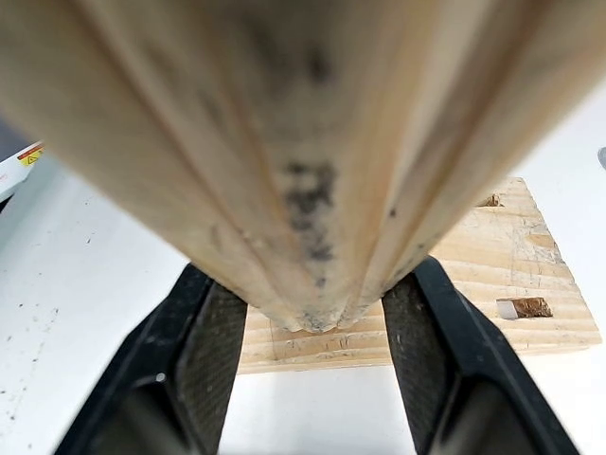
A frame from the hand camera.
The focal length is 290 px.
Farther one, the leg at [313, 142] or the board at [502, 274]? Reply in plain English.
That's the board.

At what distance from the camera does the spot at [413, 253] appear? Report lengths in inches. Reply in plain English.
That's 2.4 inches.

How distant is the spot at [194, 316] from the board at [502, 274]? Report lengths in inches. Reply in plain English.
6.8 inches

What distance separates the spot at [360, 288] from the camera? Report lengths in inches. Reply in plain English.
About 2.7 inches from the camera.

Estimate the real-world distance between the leg at [313, 142] and the spot at [412, 272]. Report lengths in inches. Reply in plain English.
Somewhere around 1.8 inches.

Which is closer to the camera if you compare the spot at [297, 391] and the spot at [129, 235]? Reply in plain English.
Looks like the spot at [297, 391].

For this image, determine the depth of the spot at [570, 44]. Report lengths in inches. Reply in plain English.
About 1.3 inches.

please estimate depth for the spot at [412, 272]
Report lengths in inches. Reply in plain English.
Approximately 2.8 inches.

